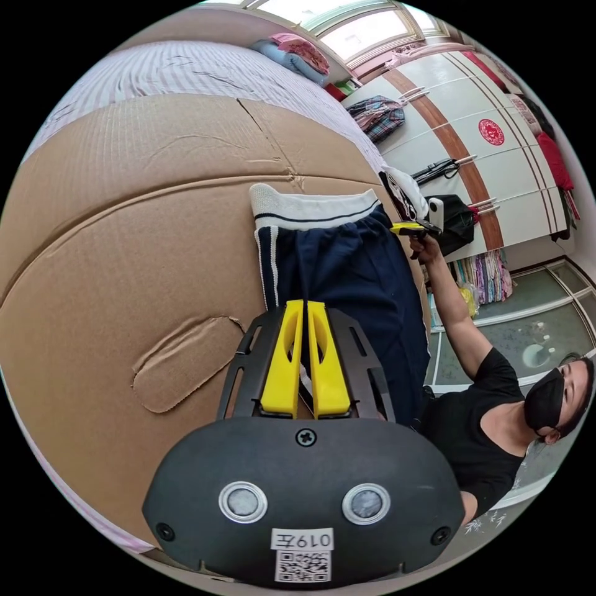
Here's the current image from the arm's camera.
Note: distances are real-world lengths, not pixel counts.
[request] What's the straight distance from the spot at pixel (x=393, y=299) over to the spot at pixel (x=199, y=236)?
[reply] 0.498 m
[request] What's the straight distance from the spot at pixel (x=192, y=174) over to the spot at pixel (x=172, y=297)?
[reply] 0.181 m
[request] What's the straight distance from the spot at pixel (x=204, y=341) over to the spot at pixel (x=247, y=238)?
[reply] 0.149 m
